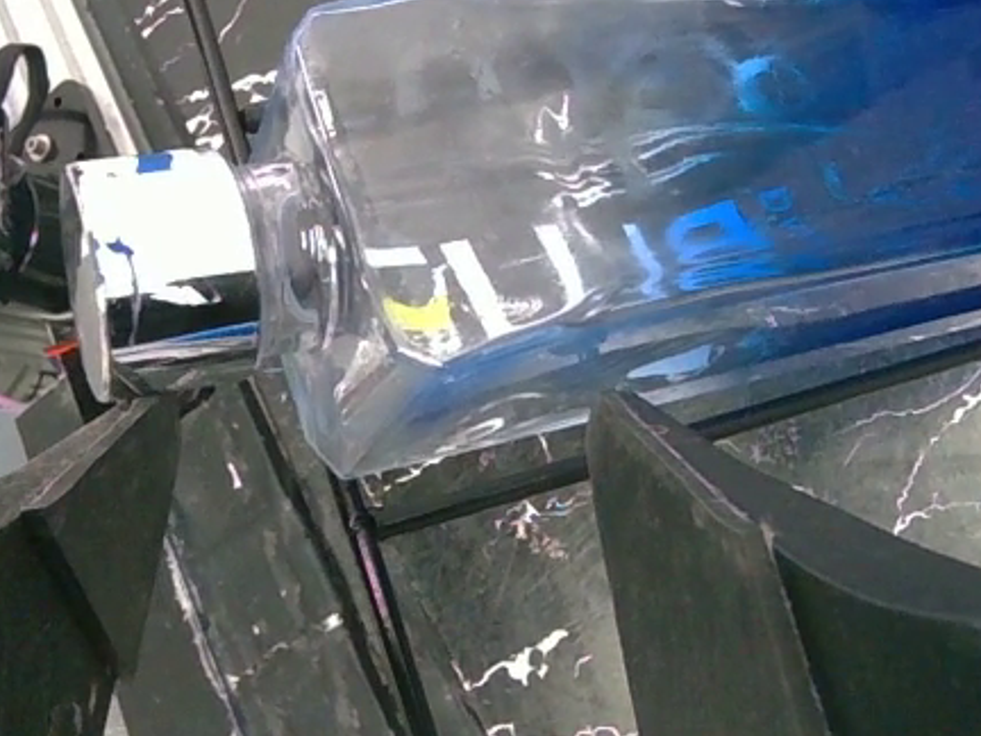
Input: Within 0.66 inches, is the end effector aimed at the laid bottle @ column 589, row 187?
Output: no
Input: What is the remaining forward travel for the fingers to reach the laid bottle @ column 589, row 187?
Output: Roughly 0.021 metres.
